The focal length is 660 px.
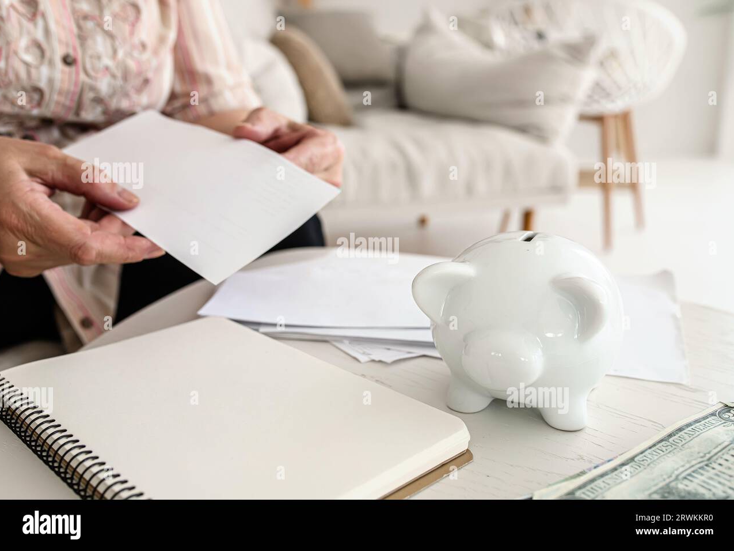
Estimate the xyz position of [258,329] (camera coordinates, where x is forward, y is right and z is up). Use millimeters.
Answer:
(605, -99, -50)

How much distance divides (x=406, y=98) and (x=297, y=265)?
1.84 m

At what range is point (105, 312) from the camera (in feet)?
2.90

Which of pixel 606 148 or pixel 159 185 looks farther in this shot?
pixel 606 148

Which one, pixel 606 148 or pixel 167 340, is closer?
pixel 167 340

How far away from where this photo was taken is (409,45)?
249 cm

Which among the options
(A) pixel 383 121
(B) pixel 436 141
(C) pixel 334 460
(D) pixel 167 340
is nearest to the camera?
(C) pixel 334 460

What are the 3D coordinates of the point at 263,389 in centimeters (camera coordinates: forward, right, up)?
(45, -7, -8)

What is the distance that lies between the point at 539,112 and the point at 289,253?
133 cm

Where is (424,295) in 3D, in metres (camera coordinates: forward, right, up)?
(0.43, 0.04, -0.01)

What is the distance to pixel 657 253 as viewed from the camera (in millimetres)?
2214

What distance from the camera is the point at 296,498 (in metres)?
0.33

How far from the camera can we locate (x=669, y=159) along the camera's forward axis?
12.7 feet

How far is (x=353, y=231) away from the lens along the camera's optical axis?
259 centimetres

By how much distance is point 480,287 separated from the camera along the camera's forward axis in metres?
0.41

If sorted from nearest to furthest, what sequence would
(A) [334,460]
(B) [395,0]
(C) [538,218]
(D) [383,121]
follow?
1. (A) [334,460]
2. (D) [383,121]
3. (C) [538,218]
4. (B) [395,0]

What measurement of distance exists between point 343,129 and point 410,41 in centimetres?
80

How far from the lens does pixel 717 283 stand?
193 cm

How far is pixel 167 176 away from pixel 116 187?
5 cm

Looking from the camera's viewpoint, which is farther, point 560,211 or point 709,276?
point 560,211

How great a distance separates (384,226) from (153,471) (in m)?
2.34

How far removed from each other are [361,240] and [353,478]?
1.91 metres

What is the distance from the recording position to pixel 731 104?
12.1ft
